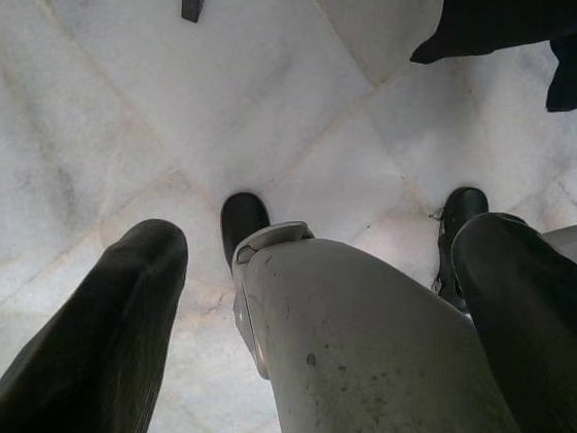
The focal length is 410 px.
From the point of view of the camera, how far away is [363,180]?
0.60m

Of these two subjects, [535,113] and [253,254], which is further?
[535,113]

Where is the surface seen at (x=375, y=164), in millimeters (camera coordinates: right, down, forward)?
(126, -76, 598)

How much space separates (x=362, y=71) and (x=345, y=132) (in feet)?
0.28

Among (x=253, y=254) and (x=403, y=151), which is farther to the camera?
(x=403, y=151)

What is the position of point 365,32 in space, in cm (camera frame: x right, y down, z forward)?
(10.6, -25.3, 56.9)

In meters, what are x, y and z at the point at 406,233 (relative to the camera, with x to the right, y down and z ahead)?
(0.177, 0.026, 0.619)

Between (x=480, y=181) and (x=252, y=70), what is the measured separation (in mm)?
372

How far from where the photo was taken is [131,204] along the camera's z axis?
22.50 inches

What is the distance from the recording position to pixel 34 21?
1.716 feet

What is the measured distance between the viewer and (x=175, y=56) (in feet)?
1.79

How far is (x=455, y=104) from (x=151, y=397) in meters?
0.61

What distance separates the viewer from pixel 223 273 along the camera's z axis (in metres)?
0.60

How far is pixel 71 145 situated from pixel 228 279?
280 millimetres

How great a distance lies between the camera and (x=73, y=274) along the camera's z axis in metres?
0.58

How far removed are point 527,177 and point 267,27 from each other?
442 mm

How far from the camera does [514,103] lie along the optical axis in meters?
0.61

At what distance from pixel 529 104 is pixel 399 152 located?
0.21 meters

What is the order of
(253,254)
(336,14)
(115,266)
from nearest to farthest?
(115,266), (253,254), (336,14)

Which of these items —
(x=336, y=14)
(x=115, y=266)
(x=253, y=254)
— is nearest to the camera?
(x=115, y=266)

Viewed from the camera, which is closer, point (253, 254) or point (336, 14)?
point (253, 254)

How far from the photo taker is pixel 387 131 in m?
0.59

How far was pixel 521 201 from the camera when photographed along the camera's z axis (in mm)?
632
